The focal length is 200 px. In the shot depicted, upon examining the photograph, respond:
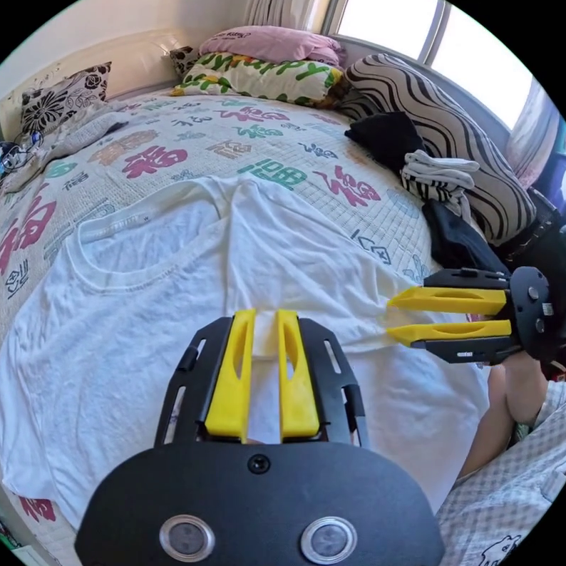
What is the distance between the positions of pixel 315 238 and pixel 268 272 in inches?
2.90

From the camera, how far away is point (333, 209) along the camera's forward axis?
0.282 metres

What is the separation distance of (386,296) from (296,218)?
13.8 cm

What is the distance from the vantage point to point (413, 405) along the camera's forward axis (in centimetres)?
16.3

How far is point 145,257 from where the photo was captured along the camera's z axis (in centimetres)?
17.7

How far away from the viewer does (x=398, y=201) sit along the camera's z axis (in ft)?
1.183

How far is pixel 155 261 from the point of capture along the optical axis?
6.99 inches

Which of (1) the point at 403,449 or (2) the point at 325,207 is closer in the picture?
(1) the point at 403,449

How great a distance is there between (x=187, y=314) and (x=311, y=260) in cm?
13.3

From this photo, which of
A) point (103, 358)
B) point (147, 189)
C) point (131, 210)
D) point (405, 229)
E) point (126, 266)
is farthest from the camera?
point (405, 229)

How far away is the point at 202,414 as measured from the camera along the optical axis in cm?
5.6

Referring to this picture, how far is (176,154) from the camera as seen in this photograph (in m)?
0.305

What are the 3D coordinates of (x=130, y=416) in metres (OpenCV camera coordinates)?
(-0.118, 0.102, 0.103)

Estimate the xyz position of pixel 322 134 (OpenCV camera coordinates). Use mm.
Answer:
(120, -424, 483)

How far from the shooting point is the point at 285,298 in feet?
0.615

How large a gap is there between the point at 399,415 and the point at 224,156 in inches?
17.89

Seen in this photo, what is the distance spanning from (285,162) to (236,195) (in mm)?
162

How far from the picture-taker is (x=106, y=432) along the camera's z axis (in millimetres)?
89

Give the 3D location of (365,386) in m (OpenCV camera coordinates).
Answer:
(0.080, 0.095, 0.164)

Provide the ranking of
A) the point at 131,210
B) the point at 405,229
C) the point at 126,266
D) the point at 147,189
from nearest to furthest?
the point at 126,266, the point at 131,210, the point at 147,189, the point at 405,229

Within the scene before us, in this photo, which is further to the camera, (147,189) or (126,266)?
(147,189)

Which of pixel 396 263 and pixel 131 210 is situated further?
pixel 396 263

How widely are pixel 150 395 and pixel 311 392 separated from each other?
13.2cm
